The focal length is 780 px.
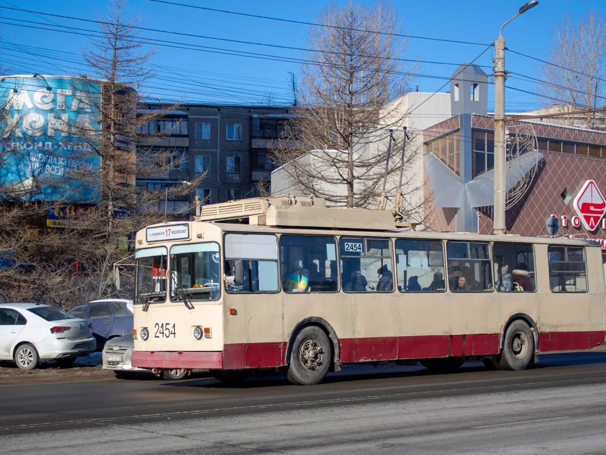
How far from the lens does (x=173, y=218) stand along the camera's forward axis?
33357mm

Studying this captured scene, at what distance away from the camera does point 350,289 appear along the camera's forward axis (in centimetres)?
1457

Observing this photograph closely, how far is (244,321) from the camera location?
1310 centimetres

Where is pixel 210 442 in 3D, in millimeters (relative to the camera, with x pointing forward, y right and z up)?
(8294, -974, -2269)

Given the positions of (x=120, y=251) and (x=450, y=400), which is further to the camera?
(x=120, y=251)

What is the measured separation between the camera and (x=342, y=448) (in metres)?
7.93

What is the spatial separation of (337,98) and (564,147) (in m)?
19.3

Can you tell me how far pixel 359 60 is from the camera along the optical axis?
29.3 m

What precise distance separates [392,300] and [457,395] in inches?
128

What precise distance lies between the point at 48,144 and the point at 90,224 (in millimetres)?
8193

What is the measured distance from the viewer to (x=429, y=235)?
15.9 metres

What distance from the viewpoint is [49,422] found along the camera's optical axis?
9.90 m

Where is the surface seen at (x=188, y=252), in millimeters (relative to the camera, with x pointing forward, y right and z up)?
(13439, -1958, -424)

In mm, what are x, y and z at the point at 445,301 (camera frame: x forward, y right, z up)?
(15924, 2893, -1493)

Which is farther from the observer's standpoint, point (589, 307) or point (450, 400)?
point (589, 307)

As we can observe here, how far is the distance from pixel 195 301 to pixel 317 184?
18584mm

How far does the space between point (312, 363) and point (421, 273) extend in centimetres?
319

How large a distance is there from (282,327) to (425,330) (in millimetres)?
3432

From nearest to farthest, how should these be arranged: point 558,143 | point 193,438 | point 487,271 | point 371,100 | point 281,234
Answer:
point 193,438, point 281,234, point 487,271, point 371,100, point 558,143

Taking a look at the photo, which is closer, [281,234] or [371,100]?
[281,234]

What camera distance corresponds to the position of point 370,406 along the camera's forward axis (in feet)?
36.3

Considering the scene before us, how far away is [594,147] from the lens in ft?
148

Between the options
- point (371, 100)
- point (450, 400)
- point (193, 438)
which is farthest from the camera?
point (371, 100)
